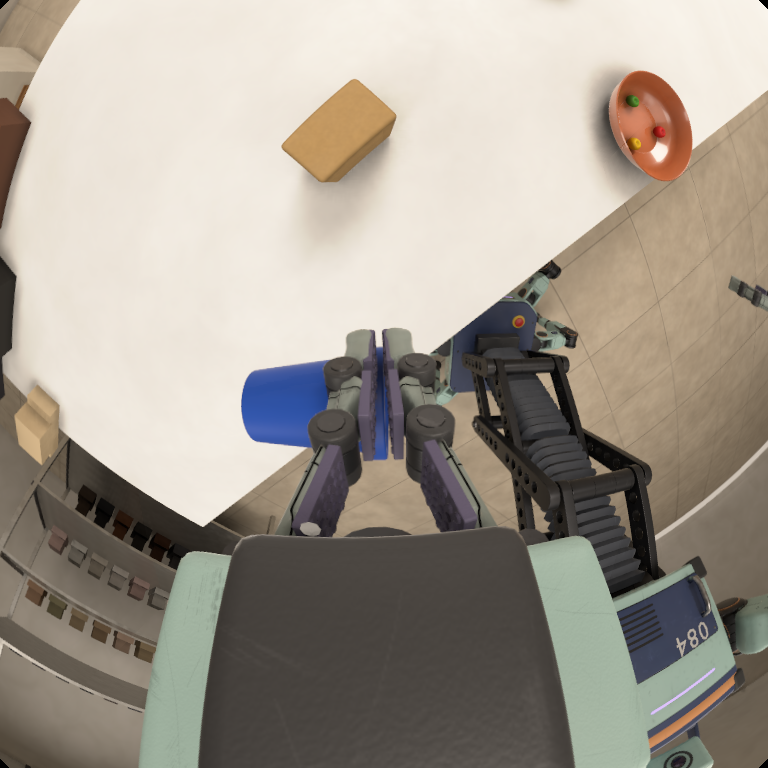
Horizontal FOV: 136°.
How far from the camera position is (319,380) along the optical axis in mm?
164

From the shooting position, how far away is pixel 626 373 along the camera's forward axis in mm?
1553

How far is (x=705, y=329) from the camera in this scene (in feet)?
4.472

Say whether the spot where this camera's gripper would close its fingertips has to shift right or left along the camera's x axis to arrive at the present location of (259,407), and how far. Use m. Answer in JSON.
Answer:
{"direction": "left", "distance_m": 0.065}

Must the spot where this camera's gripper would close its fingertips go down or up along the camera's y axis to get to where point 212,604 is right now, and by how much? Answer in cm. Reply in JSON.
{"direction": "down", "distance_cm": 4.2}

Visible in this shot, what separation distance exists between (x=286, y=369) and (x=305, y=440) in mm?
41

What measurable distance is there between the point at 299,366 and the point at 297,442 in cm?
4.2

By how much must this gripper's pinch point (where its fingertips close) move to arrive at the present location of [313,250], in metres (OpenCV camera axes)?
(-0.098, -0.182, 0.283)

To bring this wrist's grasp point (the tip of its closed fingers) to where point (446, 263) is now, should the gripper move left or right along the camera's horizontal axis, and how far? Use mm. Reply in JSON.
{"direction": "right", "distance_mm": 92}

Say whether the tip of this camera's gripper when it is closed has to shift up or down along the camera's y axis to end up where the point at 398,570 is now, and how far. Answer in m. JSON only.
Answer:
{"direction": "down", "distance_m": 0.024}

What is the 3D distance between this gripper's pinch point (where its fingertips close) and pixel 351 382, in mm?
29

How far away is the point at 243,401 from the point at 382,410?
0.078 meters

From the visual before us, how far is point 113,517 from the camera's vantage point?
1.918 m

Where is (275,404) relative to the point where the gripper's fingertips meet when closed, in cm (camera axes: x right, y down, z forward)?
(-5.5, 1.7, 2.3)

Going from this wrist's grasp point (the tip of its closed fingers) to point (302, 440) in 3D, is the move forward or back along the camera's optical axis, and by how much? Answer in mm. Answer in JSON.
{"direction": "forward", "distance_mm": 29}

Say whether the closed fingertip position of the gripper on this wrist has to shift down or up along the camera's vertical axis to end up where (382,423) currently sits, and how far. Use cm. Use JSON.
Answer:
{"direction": "down", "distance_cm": 2.5}

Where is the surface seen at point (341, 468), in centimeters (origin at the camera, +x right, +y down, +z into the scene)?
(-1.2, 2.4, 8.9)

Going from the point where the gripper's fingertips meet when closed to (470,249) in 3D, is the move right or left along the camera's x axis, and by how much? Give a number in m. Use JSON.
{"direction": "right", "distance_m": 0.126}

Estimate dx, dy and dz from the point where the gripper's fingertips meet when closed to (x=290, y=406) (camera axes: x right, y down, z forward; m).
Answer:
(-0.047, 0.018, 0.022)

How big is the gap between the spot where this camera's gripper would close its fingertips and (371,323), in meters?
0.364
